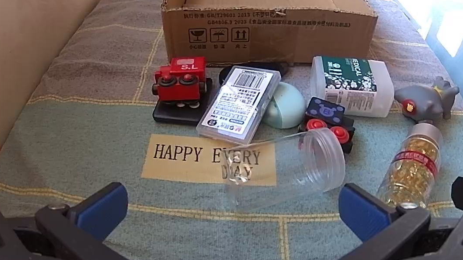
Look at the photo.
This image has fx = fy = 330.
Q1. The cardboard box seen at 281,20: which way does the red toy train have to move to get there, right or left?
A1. right

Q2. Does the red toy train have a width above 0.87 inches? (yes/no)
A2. yes

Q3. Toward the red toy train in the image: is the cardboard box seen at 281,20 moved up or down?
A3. down

